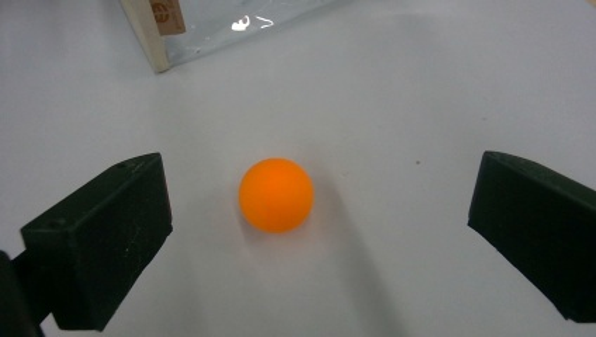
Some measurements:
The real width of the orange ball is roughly 4 cm.
